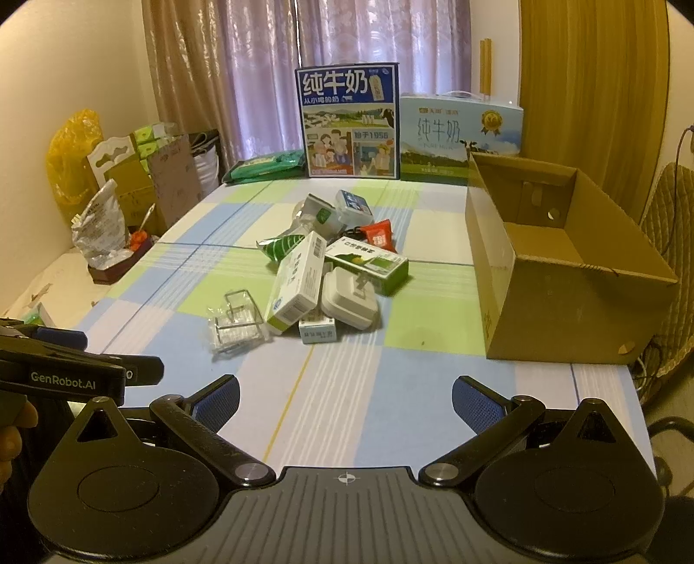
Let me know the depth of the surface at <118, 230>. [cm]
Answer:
105.2 cm
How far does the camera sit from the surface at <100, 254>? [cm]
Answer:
99.2 cm
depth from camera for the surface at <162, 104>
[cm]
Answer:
152.0 cm
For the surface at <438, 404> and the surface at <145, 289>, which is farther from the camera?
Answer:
the surface at <145, 289>
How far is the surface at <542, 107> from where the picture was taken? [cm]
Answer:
60.2 cm
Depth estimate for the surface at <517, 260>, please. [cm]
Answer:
24.1 cm
